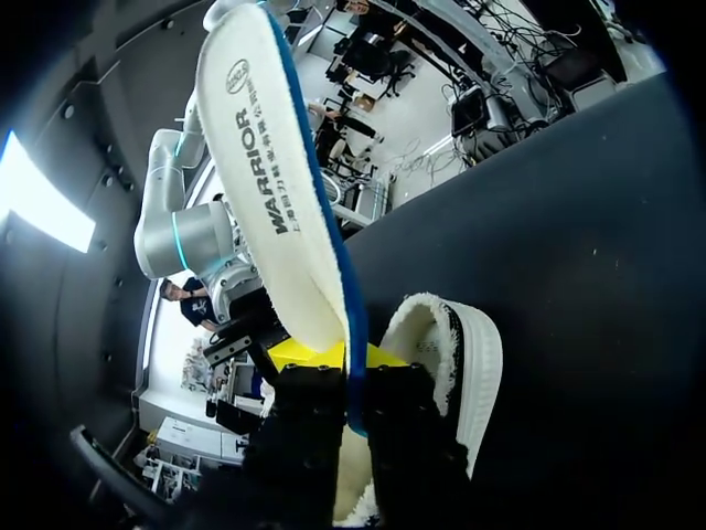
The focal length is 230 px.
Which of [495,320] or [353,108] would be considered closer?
[495,320]

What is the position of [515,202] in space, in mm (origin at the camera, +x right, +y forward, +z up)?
(121, 143, 44)

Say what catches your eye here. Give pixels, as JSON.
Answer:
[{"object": "insole", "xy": [265, 166]}]

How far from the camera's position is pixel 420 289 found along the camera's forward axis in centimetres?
21.2

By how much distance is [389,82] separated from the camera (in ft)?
9.110

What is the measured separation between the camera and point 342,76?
4107mm

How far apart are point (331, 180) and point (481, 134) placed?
136.4 cm

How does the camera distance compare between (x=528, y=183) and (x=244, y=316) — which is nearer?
(x=528, y=183)

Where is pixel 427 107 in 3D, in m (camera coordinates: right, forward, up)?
(0.714, 1.876, 1.513)

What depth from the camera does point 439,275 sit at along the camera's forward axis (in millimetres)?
196

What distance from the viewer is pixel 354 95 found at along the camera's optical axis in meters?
3.636

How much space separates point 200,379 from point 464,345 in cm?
490.3

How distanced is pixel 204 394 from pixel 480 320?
199.12 inches

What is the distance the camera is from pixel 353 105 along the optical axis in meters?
3.994

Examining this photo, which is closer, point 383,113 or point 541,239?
point 541,239

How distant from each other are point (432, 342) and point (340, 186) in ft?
6.095

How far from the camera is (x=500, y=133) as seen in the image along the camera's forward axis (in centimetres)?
69.9

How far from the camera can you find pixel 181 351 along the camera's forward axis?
124.52 inches
